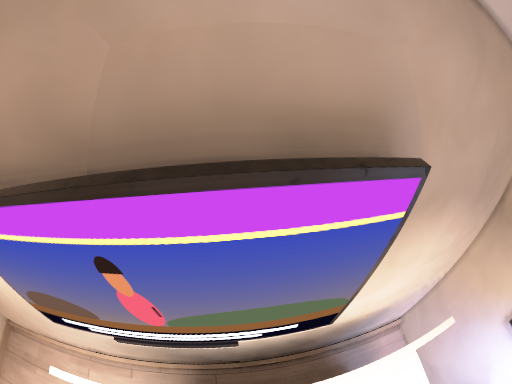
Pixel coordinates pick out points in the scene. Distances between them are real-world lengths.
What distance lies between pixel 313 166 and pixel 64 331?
256.7cm

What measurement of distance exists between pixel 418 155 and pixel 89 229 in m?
0.91

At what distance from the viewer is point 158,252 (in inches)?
16.94

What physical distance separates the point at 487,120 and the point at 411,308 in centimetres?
241.6

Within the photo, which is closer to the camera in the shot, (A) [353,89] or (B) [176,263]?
(A) [353,89]

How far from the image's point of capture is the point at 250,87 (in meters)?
0.38

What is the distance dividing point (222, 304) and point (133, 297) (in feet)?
0.94

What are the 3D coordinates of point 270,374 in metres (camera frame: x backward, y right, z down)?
(-1.742, 0.156, 1.964)

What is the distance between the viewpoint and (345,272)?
605 millimetres

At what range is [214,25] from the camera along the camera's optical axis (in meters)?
0.30

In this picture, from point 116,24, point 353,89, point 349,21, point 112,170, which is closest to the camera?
point 116,24

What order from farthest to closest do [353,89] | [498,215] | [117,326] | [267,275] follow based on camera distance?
[498,215] → [117,326] → [267,275] → [353,89]

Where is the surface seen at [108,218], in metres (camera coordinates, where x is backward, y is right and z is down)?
(-0.358, -0.292, 0.053)

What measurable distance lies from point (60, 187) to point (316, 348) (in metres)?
2.69

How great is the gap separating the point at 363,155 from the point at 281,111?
25.5cm

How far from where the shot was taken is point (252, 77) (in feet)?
1.22

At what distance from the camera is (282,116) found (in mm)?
426

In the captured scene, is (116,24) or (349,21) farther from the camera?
(349,21)

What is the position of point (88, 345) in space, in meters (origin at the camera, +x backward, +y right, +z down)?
(-1.441, -1.856, 1.701)

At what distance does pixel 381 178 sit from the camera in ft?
1.31

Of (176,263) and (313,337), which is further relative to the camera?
(313,337)

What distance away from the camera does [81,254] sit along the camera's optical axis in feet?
1.34

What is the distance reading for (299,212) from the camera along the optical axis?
416mm
